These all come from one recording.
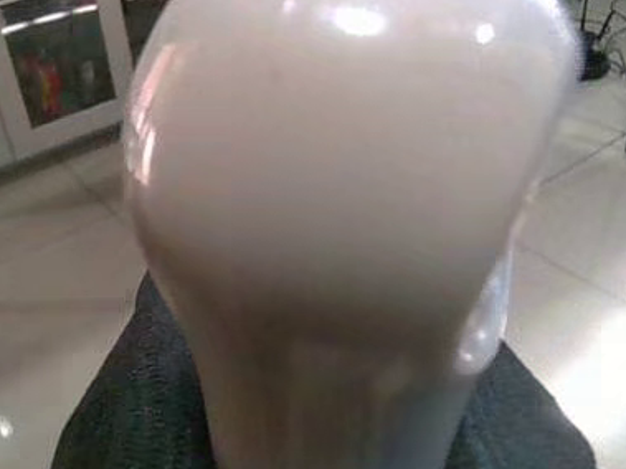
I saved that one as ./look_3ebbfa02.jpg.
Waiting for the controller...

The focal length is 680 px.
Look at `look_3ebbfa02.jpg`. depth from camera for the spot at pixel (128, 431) ~5.9 centimetres.
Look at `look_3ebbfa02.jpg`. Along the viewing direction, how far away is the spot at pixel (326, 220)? ~5.3 centimetres.
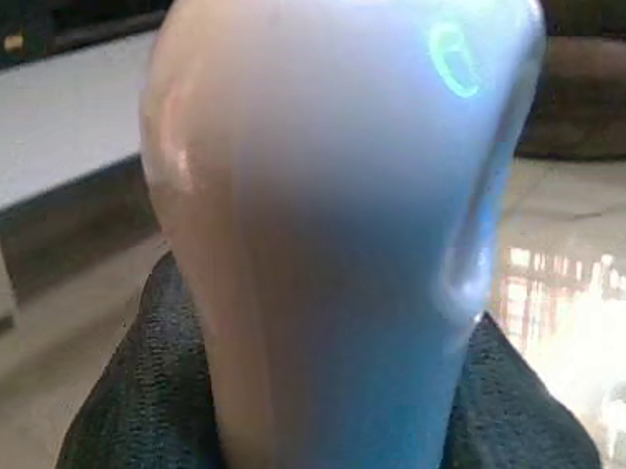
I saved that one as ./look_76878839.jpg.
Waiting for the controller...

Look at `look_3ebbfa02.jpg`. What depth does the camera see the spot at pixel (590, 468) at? ~7.7 centimetres.
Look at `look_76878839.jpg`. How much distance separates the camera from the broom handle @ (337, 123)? ~5.2 centimetres.
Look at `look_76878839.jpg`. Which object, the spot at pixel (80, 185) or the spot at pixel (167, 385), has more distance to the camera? The spot at pixel (80, 185).
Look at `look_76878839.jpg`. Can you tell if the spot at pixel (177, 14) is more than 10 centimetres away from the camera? No.
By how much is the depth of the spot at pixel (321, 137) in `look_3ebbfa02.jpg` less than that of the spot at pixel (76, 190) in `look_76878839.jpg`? 59.3 centimetres.
